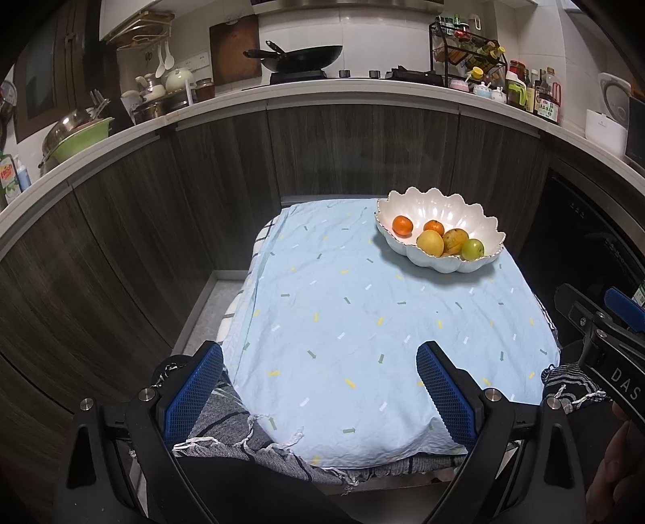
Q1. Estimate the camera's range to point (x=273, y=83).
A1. about 70.0 cm

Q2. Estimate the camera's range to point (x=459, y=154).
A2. about 63.7 cm

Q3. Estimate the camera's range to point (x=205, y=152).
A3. about 71.2 cm

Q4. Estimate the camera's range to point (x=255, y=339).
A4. about 34.4 cm

